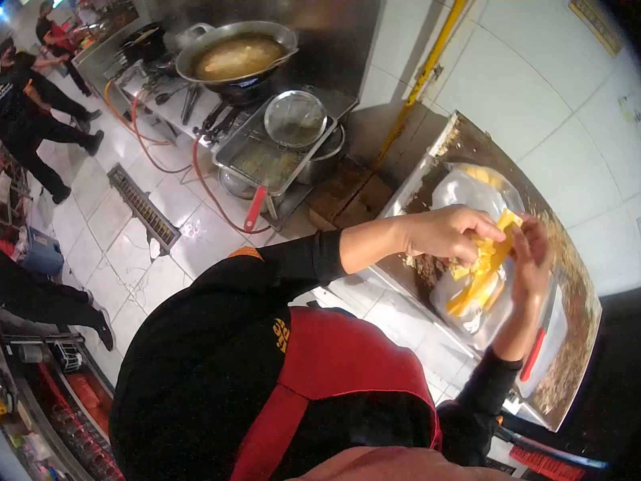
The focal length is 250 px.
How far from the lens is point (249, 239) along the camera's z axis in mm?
1378

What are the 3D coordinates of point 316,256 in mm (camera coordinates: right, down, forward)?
(-5, 19, 288)

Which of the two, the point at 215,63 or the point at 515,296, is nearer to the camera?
the point at 515,296

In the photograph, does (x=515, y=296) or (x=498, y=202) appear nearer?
(x=515, y=296)

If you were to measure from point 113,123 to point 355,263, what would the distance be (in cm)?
251.7

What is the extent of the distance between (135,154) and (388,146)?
1.919m

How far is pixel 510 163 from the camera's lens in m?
0.562

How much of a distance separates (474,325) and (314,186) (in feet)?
3.473

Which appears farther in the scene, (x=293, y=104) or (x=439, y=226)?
(x=293, y=104)

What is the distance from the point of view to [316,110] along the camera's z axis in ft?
2.631

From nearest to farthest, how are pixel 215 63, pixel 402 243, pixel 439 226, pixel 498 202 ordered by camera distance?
pixel 439 226 < pixel 402 243 < pixel 498 202 < pixel 215 63

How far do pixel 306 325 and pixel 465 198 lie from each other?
1.297 feet

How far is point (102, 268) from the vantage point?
4.083 feet

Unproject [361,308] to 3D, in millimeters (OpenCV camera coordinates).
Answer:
(225, 366, 1288)

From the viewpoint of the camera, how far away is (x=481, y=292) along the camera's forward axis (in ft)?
1.419

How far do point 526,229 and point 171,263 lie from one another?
1.612m

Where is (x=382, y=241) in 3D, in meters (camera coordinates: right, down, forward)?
(0.067, 0.002, 0.265)

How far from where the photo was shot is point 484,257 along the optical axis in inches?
9.39

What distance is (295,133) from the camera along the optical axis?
0.818 meters

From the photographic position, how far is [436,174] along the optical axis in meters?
0.526

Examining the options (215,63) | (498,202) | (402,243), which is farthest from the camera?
(215,63)

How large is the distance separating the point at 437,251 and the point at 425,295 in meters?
0.252

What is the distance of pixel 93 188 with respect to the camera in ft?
4.501
